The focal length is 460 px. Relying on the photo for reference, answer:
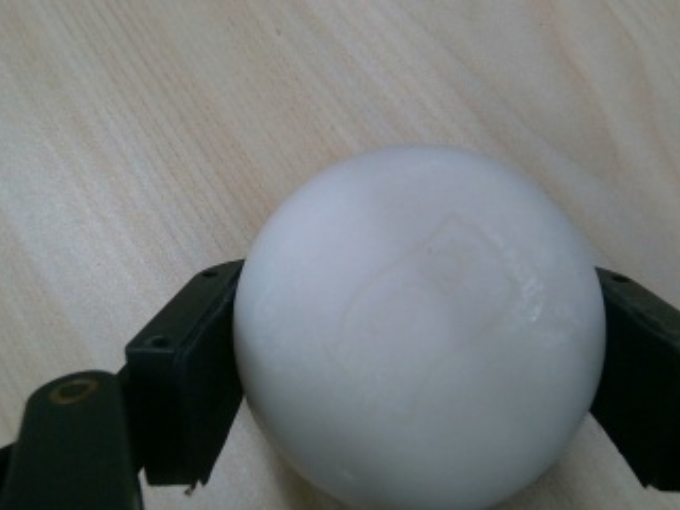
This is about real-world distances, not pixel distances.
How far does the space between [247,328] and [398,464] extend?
31mm

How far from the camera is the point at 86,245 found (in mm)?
116

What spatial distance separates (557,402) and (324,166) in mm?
76

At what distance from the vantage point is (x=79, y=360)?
4.42 inches

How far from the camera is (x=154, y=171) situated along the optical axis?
0.389 ft

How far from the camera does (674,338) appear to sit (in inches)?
2.53

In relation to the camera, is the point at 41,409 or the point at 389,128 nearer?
the point at 41,409

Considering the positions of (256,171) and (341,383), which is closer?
(341,383)

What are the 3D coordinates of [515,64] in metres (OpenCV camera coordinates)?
(0.046, -0.050, 0.119)

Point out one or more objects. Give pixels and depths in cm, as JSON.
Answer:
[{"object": "white soap bar", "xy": [419, 324], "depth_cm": 6.7}]

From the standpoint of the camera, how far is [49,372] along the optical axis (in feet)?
0.368

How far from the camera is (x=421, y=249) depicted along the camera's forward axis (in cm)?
6.8

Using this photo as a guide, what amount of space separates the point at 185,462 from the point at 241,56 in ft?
0.323

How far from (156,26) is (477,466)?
0.128m

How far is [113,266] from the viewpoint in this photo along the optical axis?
11.5 cm

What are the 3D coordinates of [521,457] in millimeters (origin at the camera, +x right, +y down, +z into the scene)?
(27, 30, 67)

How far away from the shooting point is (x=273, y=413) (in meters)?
0.073
